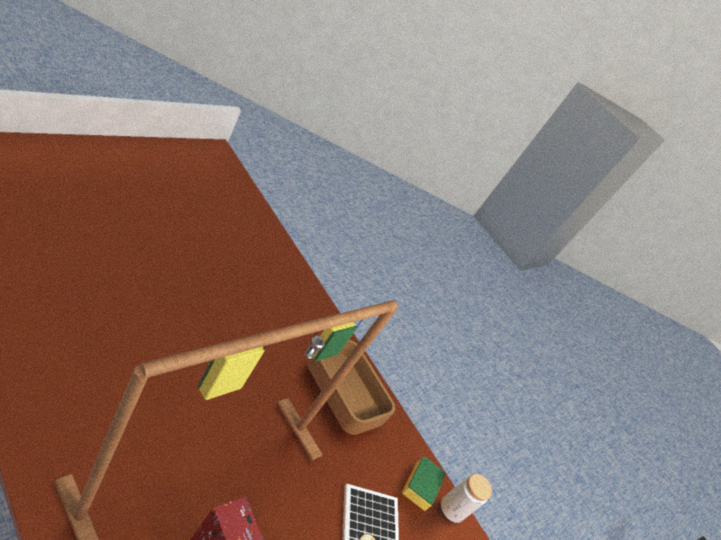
**Question:** Please estimate how far the jar @ (466,498) lies from the bin @ (355,392).
**Answer:** about 0.38 m

**Question:** I want to know how far the spot at (202,366) is from the sponge @ (334,340).
**Answer:** about 0.45 m

**Question:** From the camera, how far is the bin @ (355,392)?
**Answer:** about 1.64 m

**Question:** Quick one: depth of the jar @ (466,498)?
**Answer:** about 1.44 m

**Question:** is the sponge @ (334,340) further away than 2 m from cam
Write 1 for yes and 0 for no.
**Answer:** 0

**Question:** Find the distance between the spot at (181,365) and the camera.
**Answer:** about 0.89 m

